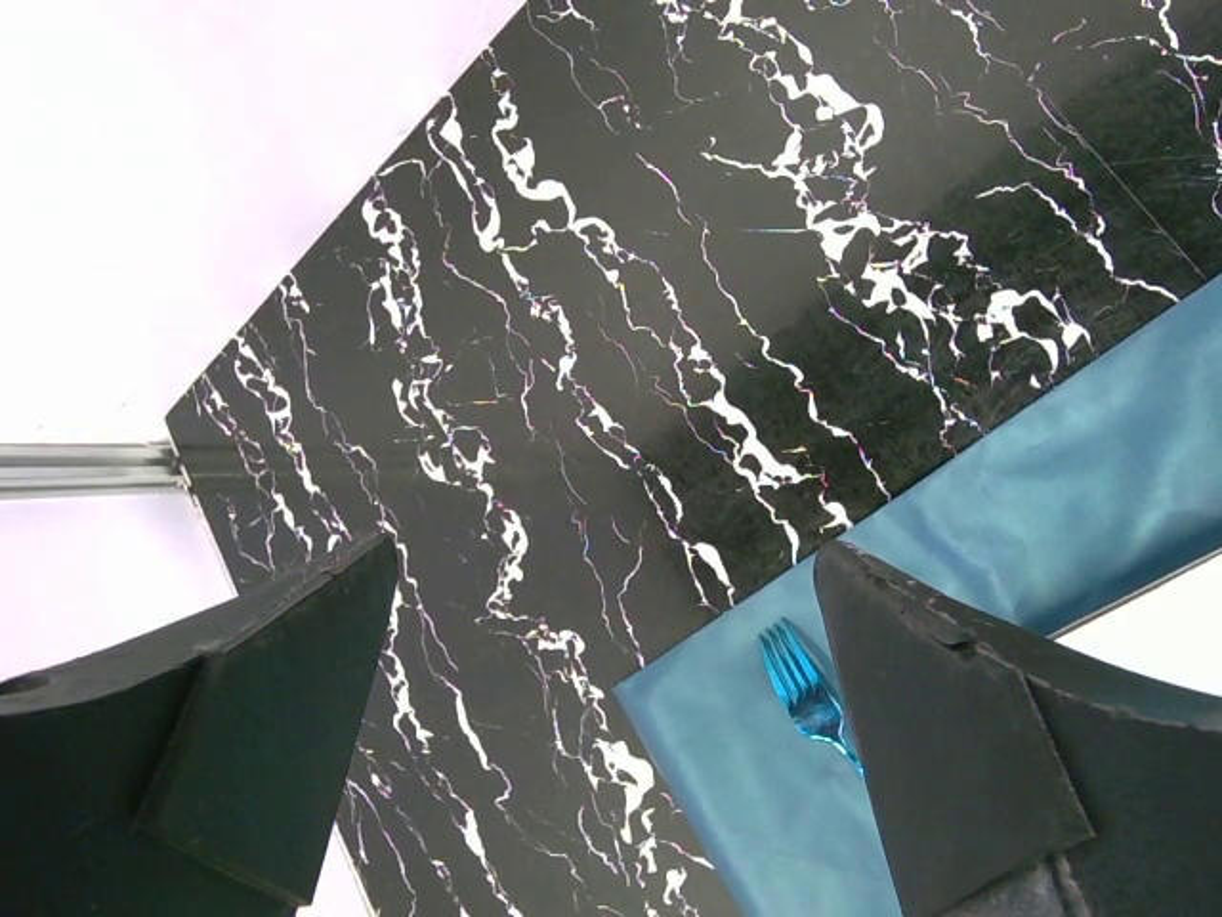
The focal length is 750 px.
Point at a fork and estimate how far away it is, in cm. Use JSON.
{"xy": [804, 692], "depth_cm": 36.6}
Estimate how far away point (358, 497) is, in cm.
51.0
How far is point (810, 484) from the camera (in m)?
0.37
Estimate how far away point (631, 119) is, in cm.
41.3
